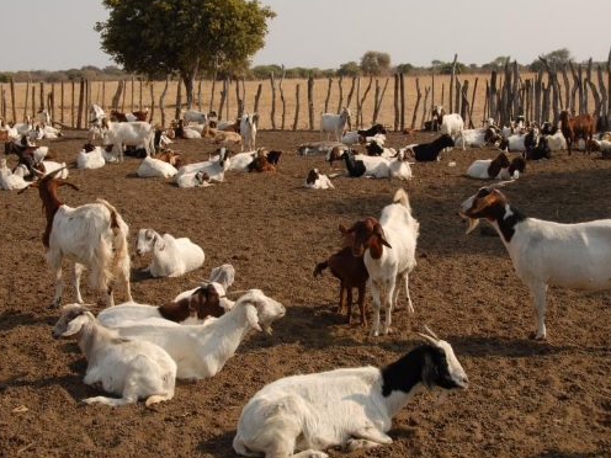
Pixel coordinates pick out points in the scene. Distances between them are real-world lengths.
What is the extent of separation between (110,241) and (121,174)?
34.4ft

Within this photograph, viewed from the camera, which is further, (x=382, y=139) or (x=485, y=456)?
(x=382, y=139)

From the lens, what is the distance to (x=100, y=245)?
8893mm

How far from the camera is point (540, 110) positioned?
29.4 metres

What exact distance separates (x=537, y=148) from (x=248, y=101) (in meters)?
26.6

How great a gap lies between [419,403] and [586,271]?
96.4 inches

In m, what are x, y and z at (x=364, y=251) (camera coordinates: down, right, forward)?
(0.23, 0.58, 8.07)

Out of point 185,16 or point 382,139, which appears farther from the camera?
point 185,16

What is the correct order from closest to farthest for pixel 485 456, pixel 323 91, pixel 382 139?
pixel 485 456 → pixel 382 139 → pixel 323 91

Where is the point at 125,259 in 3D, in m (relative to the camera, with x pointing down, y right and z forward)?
(0.34, -2.03, 9.17)

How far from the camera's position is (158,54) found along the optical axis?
37045 millimetres

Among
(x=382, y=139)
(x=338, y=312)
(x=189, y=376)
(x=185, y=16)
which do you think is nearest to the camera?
(x=189, y=376)

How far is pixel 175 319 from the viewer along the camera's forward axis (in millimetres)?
8248

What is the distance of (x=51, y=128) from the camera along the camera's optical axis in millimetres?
27975

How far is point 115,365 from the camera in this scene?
6811 millimetres

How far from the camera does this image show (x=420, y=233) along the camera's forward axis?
1279cm

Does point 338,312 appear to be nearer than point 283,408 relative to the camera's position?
No

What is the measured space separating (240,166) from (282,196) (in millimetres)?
3294

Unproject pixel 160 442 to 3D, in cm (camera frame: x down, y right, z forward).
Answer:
(154, -104, 587)

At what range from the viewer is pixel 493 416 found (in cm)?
634

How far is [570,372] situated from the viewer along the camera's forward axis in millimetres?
7247

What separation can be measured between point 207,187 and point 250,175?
1.74m

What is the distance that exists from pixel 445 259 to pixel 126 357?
5696 millimetres
